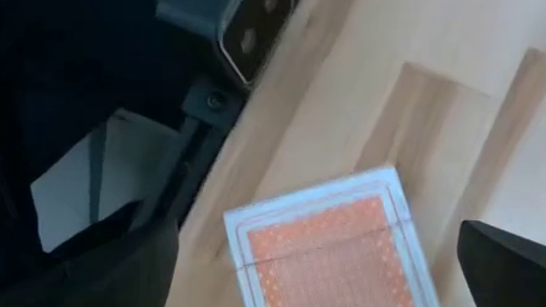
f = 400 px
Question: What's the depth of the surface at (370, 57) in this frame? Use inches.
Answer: 7.0 in.

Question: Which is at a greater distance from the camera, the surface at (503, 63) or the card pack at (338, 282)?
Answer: The surface at (503, 63).

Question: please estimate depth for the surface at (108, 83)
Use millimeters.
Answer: 461 mm.

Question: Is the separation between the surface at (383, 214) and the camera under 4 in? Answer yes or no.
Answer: No.

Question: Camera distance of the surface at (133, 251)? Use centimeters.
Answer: 8.3 cm.

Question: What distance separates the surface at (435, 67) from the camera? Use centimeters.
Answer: 17.2 cm.

